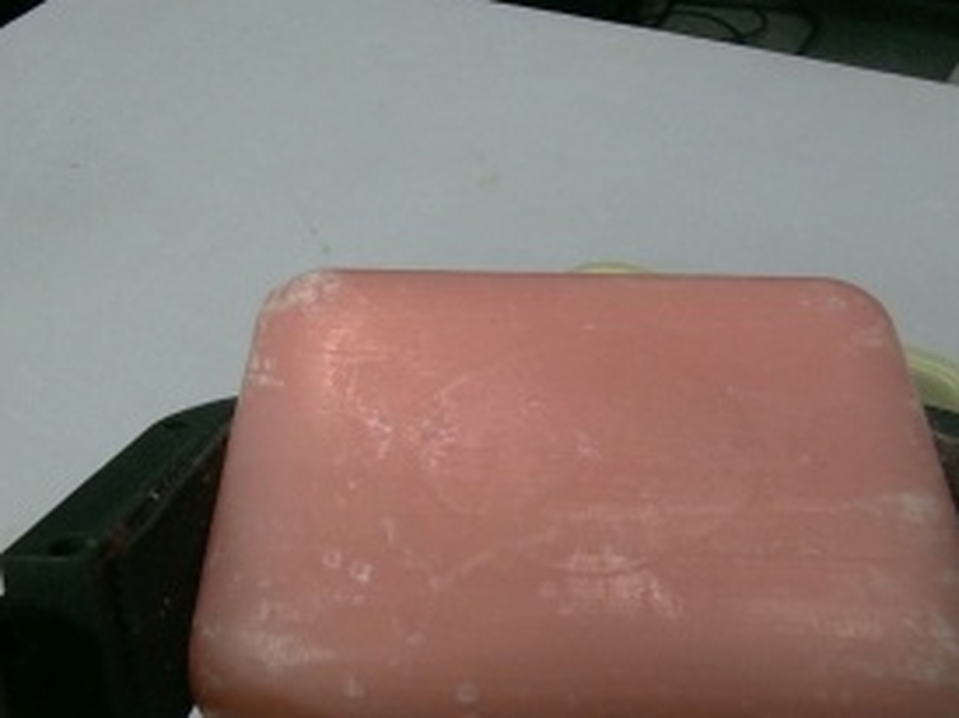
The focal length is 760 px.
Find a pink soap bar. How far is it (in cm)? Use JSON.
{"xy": [589, 534], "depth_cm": 7.0}
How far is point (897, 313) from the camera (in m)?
0.239
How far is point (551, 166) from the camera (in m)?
0.306
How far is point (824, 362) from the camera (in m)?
0.080
